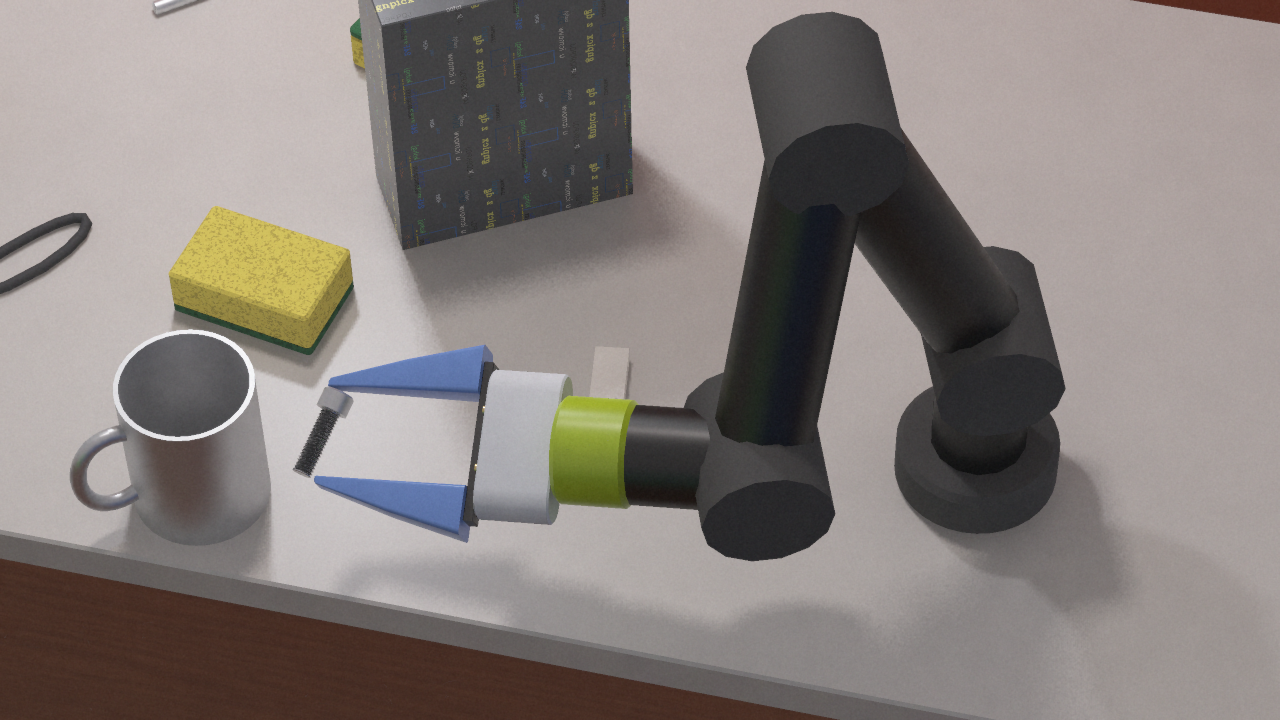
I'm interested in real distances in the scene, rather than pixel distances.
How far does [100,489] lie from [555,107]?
1.195 ft

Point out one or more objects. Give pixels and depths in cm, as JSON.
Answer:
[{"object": "sponge", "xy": [261, 280], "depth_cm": 226.9}, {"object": "bolt", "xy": [321, 431], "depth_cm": 209.8}]

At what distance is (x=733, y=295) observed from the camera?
7.559 feet

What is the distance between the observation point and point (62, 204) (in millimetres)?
2359

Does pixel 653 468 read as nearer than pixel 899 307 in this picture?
Yes

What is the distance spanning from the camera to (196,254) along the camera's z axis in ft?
7.489

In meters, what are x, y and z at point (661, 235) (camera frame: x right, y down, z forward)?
(0.014, -0.079, 2.336)

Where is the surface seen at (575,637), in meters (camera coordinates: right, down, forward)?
(-0.038, 0.162, 2.143)

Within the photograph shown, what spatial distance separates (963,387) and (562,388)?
0.227 meters

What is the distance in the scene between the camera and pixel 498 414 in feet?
6.790

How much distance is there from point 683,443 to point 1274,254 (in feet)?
1.602

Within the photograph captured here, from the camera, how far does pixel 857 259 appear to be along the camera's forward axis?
7.616ft

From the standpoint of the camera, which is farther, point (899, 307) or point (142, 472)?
point (899, 307)

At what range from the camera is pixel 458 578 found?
2.171 metres

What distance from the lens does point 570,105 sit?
7.462 ft

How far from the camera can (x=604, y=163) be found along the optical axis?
232.6cm

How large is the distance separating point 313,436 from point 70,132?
0.401 m

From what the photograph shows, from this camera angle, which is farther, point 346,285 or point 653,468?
point 346,285
